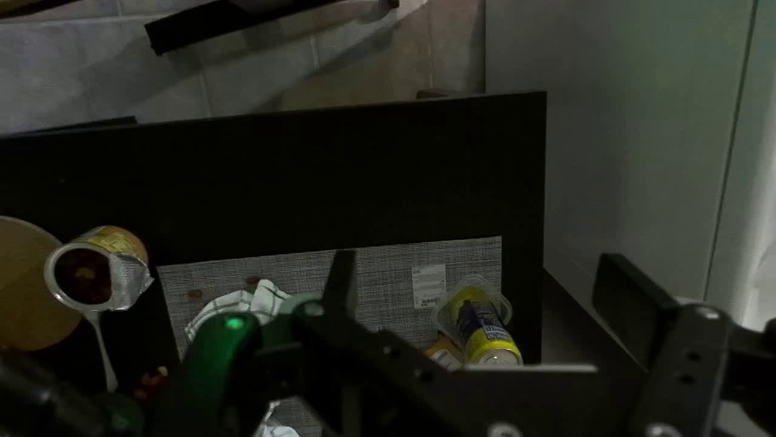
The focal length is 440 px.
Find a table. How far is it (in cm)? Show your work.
Pixel: (273, 195)
Endpoints: (35, 223), (543, 227)
Span in pixels = sqrt((543 - 35)^2 + (227 - 223)^2) = 508 px
Real span: about 63.2 cm
Distance from the camera = focal length * real span / span in pixels = 440 * 63.2 / 508 = 54.7 cm
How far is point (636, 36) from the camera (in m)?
0.558
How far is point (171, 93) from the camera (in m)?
1.206
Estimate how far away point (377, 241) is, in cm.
57.5
